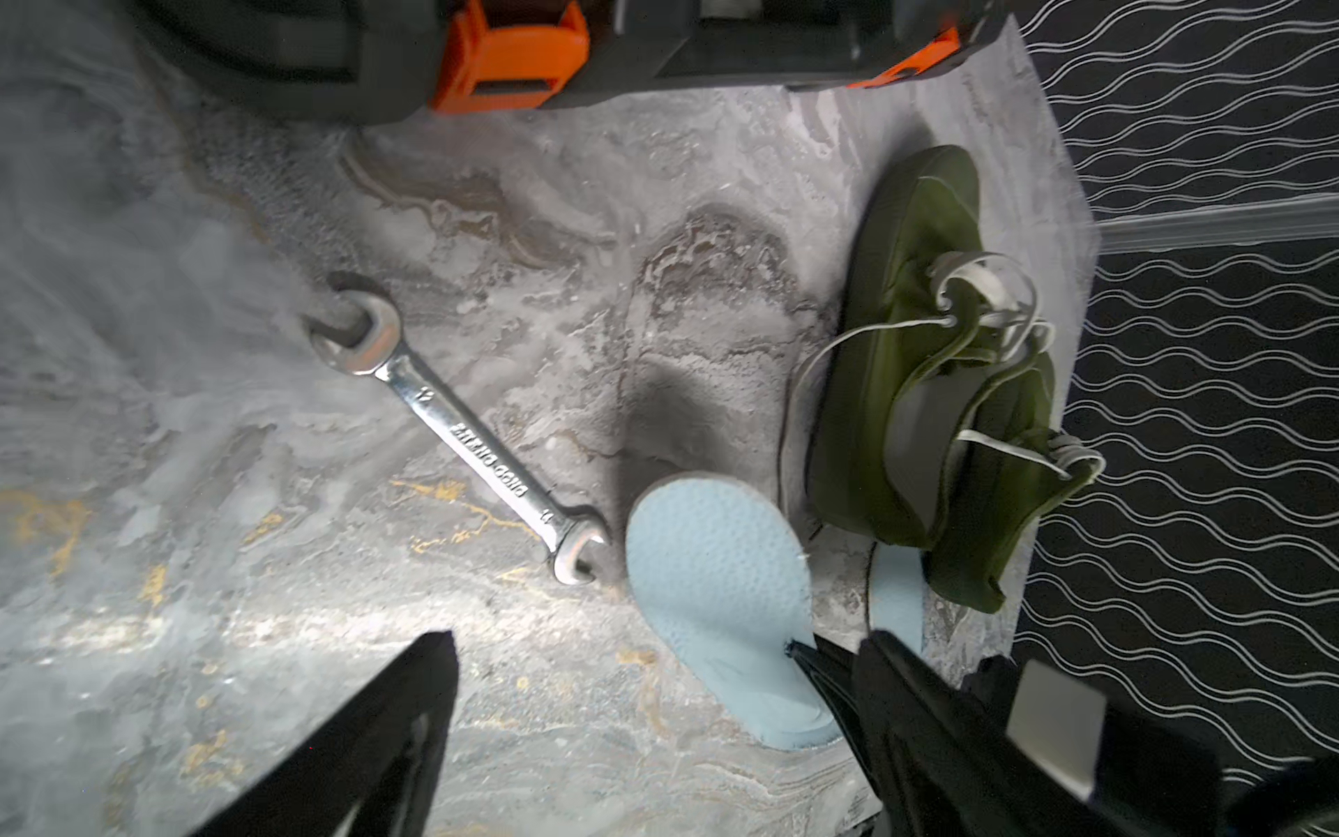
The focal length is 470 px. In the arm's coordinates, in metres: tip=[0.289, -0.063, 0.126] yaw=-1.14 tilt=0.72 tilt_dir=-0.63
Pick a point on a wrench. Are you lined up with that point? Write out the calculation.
Wrench: at (462, 436)
Going straight down, the gripper lands at: (479, 495)
Offset right in the picture ≈ -0.006 m
Offset up in the picture ≈ 0.025 m
Picture right, in the arm's axes = (cos(yaw), sin(yaw)) = (cos(-1.14), sin(-1.14)) = (0.418, -0.909)
Picture up, in the arm's axes = (-sin(yaw), cos(yaw)) = (0.909, 0.418)
Move = offset right × picture right + offset up × picture up = -0.006 × (0.418, -0.909) + 0.025 × (0.909, 0.418) = (0.020, 0.016) m
Goal = tip + move = (0.289, -0.063) + (0.020, 0.016) = (0.309, -0.047) m
Length of the move = √(0.020² + 0.016²) = 0.026 m
Lined up (within 0.02 m)? 0.026 ≥ 0.02, so no
